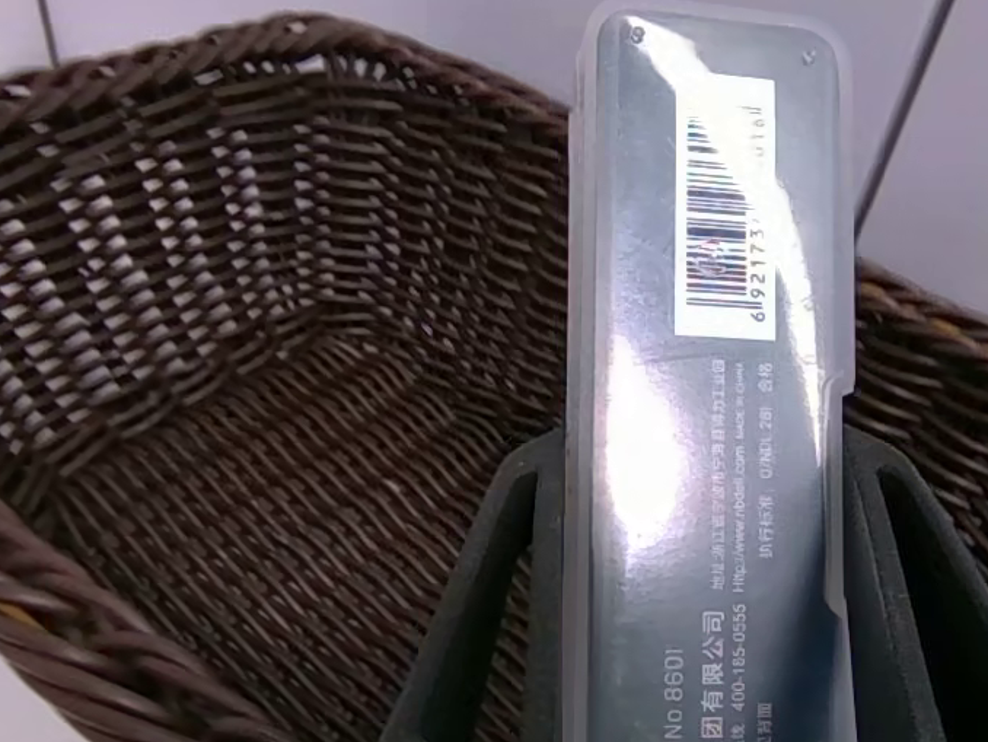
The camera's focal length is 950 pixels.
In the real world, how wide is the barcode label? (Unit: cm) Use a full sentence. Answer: Width-wise, the barcode label comes in at 1.2 centimetres.
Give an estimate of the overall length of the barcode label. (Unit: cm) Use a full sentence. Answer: The longest visible dimension of the barcode label is 3.5 centimetres.
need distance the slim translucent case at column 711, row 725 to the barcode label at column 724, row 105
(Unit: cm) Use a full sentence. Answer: The vector from the slim translucent case at column 711, row 725 to the barcode label at column 724, row 105 has a length of 8.1 centimetres.
